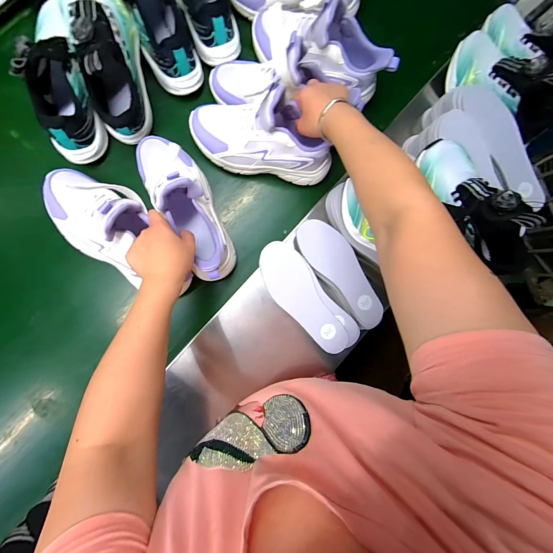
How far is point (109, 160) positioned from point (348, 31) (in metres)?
0.46

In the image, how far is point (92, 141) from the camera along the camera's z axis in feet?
1.37

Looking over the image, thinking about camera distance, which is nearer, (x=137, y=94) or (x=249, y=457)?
(x=249, y=457)

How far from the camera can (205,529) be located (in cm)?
17.4

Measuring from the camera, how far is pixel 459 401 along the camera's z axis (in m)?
0.16

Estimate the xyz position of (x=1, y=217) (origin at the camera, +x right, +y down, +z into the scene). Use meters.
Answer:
(-0.463, -0.100, 0.443)

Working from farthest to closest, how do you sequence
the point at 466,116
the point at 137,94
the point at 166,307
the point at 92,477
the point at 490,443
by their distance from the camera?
the point at 466,116
the point at 137,94
the point at 166,307
the point at 92,477
the point at 490,443

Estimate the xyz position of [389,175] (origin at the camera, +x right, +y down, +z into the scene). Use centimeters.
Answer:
(11.1, -9.9, 25.9)

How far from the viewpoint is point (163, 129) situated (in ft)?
1.54

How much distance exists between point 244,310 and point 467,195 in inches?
17.17

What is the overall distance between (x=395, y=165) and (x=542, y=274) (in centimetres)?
152.9

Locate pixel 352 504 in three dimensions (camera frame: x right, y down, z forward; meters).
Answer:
(0.045, 0.137, 0.158)

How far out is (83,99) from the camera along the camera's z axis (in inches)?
15.04

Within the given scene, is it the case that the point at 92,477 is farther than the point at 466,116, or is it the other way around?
the point at 466,116

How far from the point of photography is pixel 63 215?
384mm

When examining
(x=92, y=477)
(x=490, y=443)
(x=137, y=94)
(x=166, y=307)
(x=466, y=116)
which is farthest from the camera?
(x=466, y=116)

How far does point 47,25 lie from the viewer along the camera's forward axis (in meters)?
0.39

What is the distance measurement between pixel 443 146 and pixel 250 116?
0.29m

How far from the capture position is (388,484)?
0.16 meters

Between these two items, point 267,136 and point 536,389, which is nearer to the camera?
point 536,389

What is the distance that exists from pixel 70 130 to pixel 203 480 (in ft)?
1.54

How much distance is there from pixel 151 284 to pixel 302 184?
31.8 centimetres

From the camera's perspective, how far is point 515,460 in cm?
13.1
